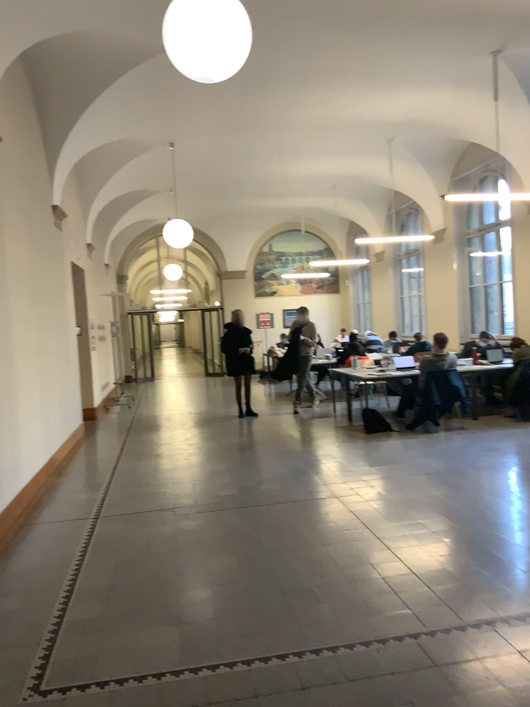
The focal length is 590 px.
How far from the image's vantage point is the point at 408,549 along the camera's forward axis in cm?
380

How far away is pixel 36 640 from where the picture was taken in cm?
293

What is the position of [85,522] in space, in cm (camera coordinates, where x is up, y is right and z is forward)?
(-139, -141, 465)

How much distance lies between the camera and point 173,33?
3.11 meters

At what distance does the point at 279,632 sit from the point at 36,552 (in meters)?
2.04

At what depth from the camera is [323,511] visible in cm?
463

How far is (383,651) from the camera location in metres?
2.67

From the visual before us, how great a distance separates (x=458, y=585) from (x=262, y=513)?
5.77 ft

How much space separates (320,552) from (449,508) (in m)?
1.25

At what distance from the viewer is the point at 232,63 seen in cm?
333

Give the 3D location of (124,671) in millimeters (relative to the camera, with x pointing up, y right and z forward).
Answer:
(-1461, -627, 2639)

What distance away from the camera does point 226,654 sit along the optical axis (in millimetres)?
2721

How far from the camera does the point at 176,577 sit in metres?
3.58

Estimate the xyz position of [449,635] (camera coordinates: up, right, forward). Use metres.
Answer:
(-1.37, 0.88, 2.78)

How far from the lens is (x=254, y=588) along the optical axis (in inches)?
133
